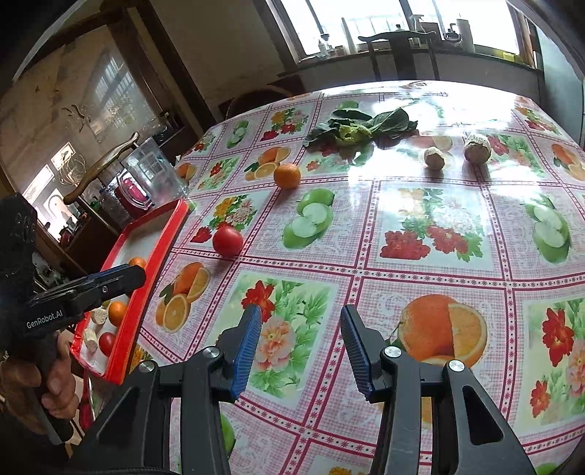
Work out whether pixel (162, 125) or the orange at (287, 175) is the more distant one.
pixel (162, 125)

quick check: pixel (398, 196) or pixel (123, 272) closer to cam?
pixel (123, 272)

What's the depth to the tomato at (227, 240)?
22.2 cm

How far off is pixel (146, 347) from whoever took this picture?
19.5 cm

Tell me how far it is between the tomato at (227, 240) and the orange at (287, 175).
10.5 cm

Pixel (478, 175) — depth?
18.1 cm

